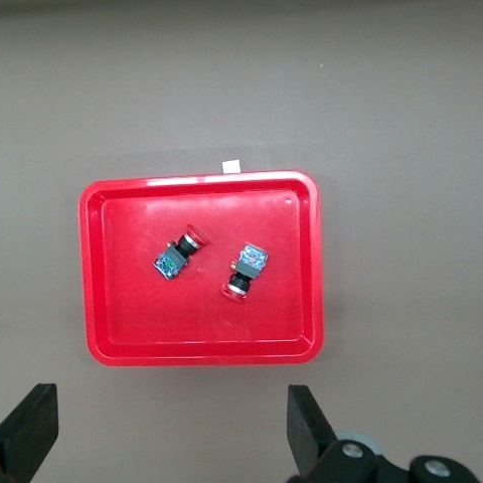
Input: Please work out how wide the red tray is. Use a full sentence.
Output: The real-world width of the red tray is close to 33.3 centimetres.
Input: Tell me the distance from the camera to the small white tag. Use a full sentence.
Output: In this image, the depth of the small white tag is roughly 55.3 centimetres.
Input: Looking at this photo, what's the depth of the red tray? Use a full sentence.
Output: The estimated depth of the red tray from the camera is 56.7 centimetres.
